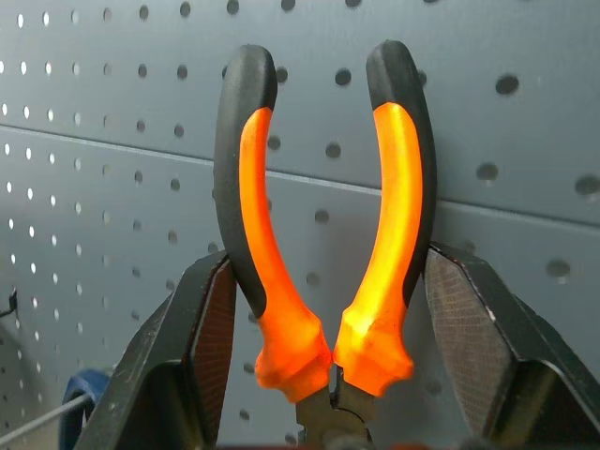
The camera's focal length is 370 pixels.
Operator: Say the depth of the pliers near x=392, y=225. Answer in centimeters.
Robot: Roughly 8.9 centimeters.
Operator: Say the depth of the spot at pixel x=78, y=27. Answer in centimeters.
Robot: Roughly 18.9 centimeters.
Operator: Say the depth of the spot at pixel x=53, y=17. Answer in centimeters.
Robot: Roughly 19.7 centimeters.
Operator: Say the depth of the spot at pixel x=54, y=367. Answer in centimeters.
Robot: Roughly 24.3 centimeters.
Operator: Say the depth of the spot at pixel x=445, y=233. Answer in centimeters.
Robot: Roughly 12.2 centimeters.
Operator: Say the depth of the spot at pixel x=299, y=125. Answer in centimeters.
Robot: Roughly 14.0 centimeters.
